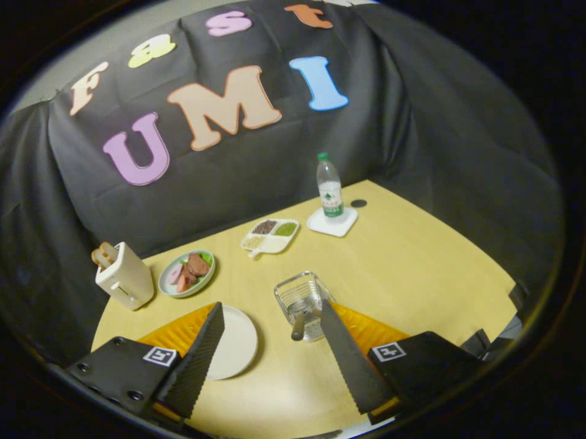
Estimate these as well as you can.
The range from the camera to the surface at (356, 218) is 23 inches.
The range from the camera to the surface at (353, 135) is 29 inches.
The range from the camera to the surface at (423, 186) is 36 inches.
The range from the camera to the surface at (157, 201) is 27 inches.
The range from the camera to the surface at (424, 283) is 13 inches.
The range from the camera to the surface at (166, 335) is 3 inches.
